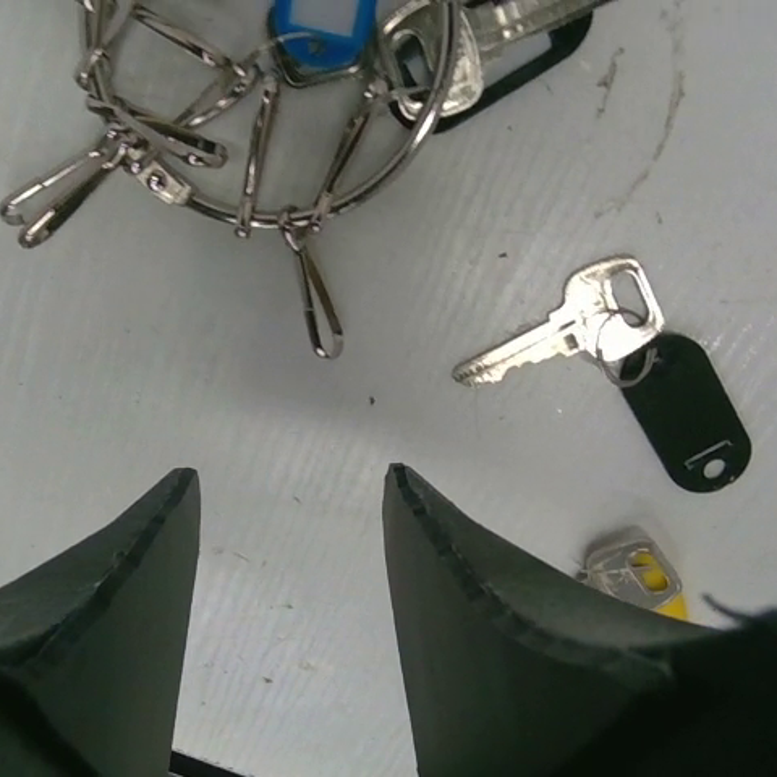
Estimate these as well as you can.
Operator: If you cropped rows off the top of the photo one at a time, which of the yellow-headed key at (640, 570) or the loose silver key at (556, 339) would disappear first?
Robot: the loose silver key
Operator: To make the centring error on the yellow-headed key at (640, 570) worse, should the camera be rotated right or left?
Robot: left
